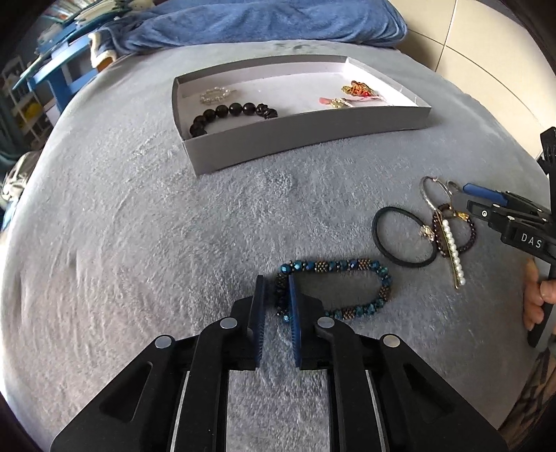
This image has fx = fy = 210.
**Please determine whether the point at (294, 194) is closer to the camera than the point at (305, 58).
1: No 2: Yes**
2

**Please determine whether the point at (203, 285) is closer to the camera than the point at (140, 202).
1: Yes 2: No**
1

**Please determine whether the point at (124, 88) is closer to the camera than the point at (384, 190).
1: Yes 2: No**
2

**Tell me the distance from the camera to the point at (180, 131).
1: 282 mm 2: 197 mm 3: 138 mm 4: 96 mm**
3

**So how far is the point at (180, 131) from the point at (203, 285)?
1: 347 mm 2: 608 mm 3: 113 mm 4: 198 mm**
3

